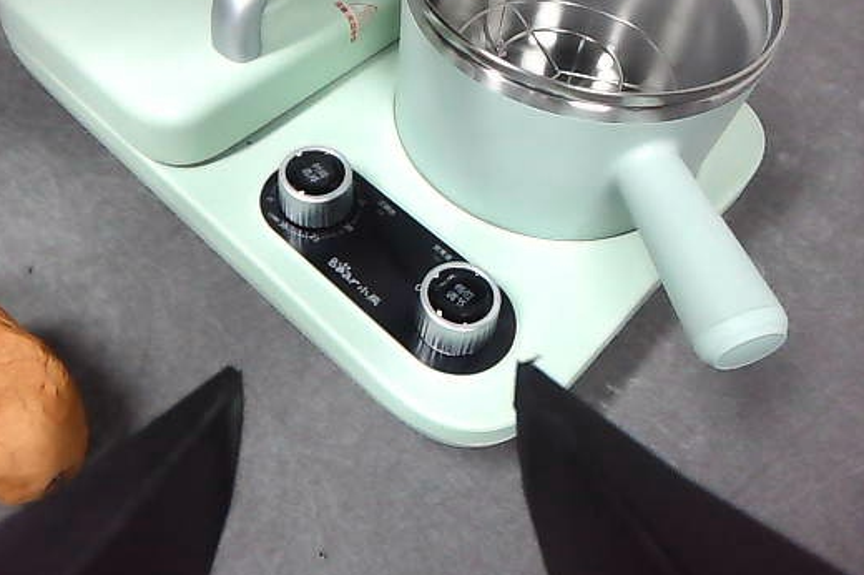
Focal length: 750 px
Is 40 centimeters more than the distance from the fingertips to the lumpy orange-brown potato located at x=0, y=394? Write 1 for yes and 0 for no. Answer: 1
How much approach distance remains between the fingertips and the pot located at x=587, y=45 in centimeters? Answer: ~27.1 centimeters
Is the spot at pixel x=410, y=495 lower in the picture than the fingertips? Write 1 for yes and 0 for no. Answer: 1
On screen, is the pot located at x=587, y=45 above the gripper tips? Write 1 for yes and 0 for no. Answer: 1
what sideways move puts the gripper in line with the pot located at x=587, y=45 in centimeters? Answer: right by 10.3 centimeters
